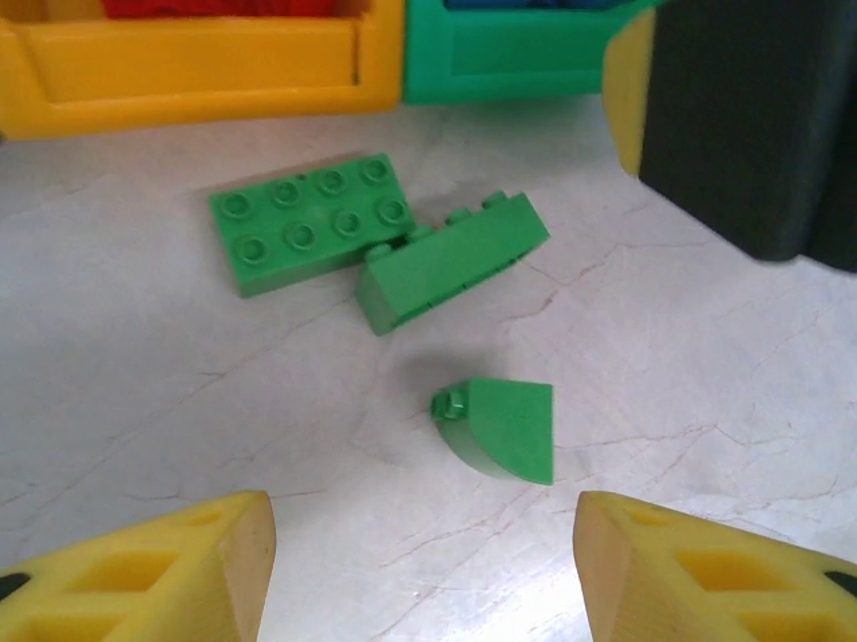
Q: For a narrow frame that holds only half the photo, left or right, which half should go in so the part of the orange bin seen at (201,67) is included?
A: Left.
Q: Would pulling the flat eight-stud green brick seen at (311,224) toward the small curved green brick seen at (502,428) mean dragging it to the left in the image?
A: No.
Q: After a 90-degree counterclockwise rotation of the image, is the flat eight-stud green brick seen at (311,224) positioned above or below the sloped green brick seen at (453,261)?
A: Below.
